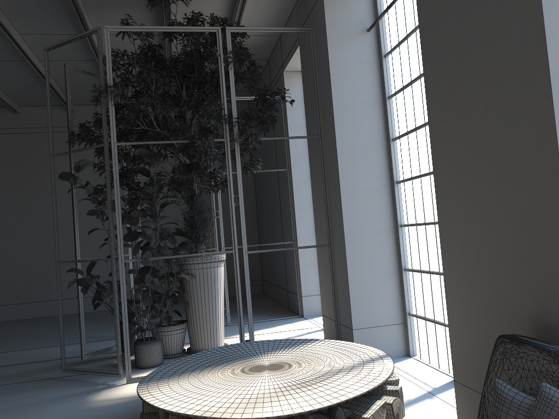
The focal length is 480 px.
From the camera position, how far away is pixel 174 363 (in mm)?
3621

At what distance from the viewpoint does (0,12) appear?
598cm

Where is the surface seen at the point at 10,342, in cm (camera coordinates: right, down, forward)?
(-396, 197, 713)

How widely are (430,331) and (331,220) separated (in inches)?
56.8

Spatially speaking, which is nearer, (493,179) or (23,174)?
(493,179)

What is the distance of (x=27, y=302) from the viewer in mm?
9710

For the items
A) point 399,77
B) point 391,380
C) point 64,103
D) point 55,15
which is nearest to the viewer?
point 391,380

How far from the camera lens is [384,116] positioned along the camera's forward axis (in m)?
4.79

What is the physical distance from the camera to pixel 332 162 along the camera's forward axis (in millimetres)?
4824

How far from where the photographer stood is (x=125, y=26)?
15.4ft

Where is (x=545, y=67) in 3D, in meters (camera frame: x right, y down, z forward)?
(1.11, -0.59, 2.02)

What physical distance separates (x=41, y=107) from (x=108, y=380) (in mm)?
7322

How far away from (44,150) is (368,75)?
7.72 metres

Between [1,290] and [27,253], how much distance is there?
84 centimetres

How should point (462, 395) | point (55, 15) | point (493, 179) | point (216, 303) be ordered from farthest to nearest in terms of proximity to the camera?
point (55, 15)
point (216, 303)
point (462, 395)
point (493, 179)

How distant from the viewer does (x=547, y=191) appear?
81.0 inches

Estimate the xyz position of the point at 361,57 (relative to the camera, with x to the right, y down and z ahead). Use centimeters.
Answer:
(81, -151, 478)

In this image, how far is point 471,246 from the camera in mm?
2618

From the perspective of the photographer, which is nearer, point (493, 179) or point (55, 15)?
point (493, 179)

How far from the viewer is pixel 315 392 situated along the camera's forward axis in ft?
8.87

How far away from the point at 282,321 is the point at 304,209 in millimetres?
1697

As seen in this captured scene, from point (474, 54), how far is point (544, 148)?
2.28ft

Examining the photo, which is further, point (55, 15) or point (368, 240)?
point (55, 15)
